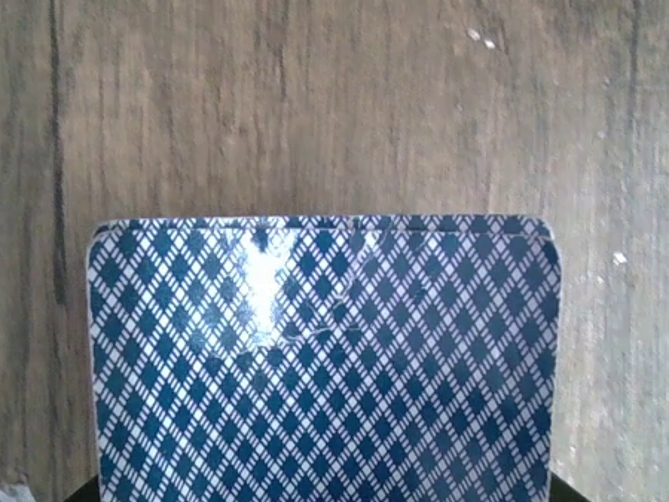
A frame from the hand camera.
Can you tell if the point at x=308, y=226 is closer to the camera than the point at x=345, y=193? Return JSON. Answer: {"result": true}
Estimate the true distance between the point at x=315, y=468 and the point at x=428, y=158. Measure in centimeters. Return JSON. Answer: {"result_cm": 6.0}
What's the camera's distance to the point at x=428, y=158 (centimeters)? Return JSON. Answer: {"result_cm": 10.6}
Does the point at x=640, y=290 or the point at x=315, y=468 sit farther from the camera? Return JSON. Answer: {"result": "point at x=640, y=290"}
Camera-to-point at x=244, y=162 range (centimeters)? Return JSON. Answer: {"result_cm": 10.3}
Tell me if the point at x=241, y=58 is beyond 8 cm from the camera. Return JSON. Answer: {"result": true}
Estimate, in the real 3D scene, the distance from the point at x=308, y=226 to the point at x=345, y=193. Measure in centimeters. Return JSON. Answer: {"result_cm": 3.8}
